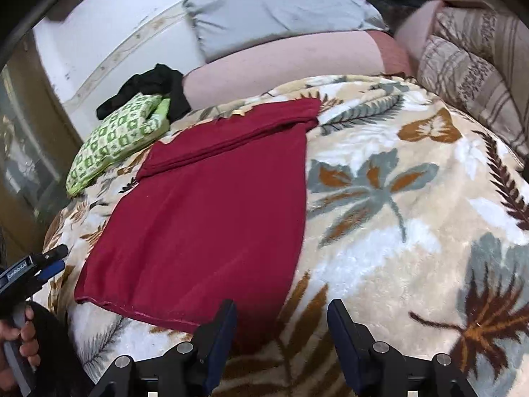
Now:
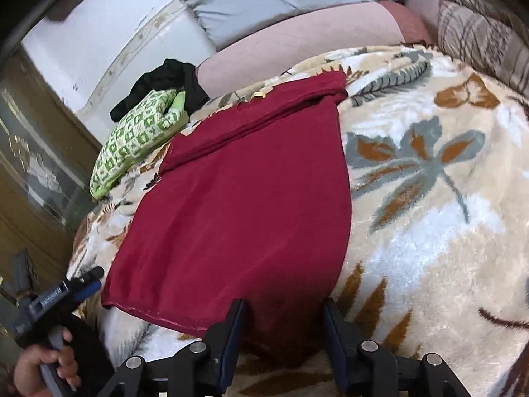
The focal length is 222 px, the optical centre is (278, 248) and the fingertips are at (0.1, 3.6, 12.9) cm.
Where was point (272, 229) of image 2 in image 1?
[238, 239]
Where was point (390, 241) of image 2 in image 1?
[335, 255]
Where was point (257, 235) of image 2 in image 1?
[225, 244]
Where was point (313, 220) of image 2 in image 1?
[272, 234]
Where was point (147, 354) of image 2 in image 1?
[120, 346]
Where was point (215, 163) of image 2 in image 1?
[191, 175]
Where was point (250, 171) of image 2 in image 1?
[223, 187]
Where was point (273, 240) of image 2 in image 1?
[238, 249]
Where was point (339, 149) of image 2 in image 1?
[302, 175]
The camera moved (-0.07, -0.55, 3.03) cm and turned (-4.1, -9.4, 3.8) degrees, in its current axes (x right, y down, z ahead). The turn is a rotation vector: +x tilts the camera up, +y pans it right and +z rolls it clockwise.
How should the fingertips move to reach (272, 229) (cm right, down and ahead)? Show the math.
Match in image 1: (238, 239)
Lens distortion: small
Corrected for the turn = (238, 239) rotated by (4.1, 9.4, -3.8) degrees = (274, 225)
Parallax in y = 225 - 229 = -4 px, too small to triangulate
Depth by eye ≈ 17.0 cm
Right of the camera = (x - centre x) * depth / focal length = (272 - 278) * 17.0 / 222 = -0.5 cm
Down from the camera = (y - centre y) * depth / focal length = (229 - 248) * 17.0 / 222 = -1.5 cm
From the fingertips = (right, down, depth) - fingertips = (-0.5, -1.5, 17.0) - (0.1, 3.6, 12.9) = (-0.6, -5.1, 4.1) cm
Would the fingertips close on that exact spot? no
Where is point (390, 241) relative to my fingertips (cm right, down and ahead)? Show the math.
Match in image 1: (335, 255)
Lens distortion: too large to triangulate
Depth by eye ≈ 12.7 cm
Right of the camera ≈ 7.1 cm
Down from the camera ≈ -0.5 cm
From the fingertips = (right, down, depth) - fingertips = (7.1, -0.5, 12.7) - (0.1, 3.6, 12.9) = (7.0, -4.1, -0.2) cm
Would the fingertips close on that exact spot? no
